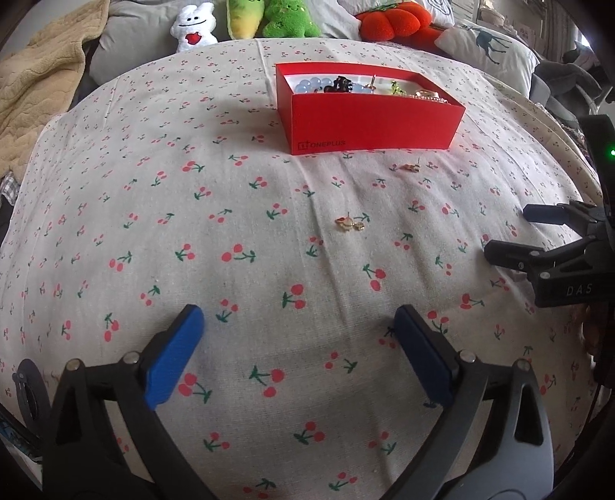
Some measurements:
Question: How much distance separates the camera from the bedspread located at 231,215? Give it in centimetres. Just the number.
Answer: 14.2

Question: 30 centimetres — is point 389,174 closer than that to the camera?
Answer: Yes.

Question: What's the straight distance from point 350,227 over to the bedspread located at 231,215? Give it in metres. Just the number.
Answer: 0.074

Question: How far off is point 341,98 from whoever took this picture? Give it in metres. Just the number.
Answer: 0.151

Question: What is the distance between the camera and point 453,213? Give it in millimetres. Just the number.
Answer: 150

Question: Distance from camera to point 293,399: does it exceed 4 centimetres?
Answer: Yes.

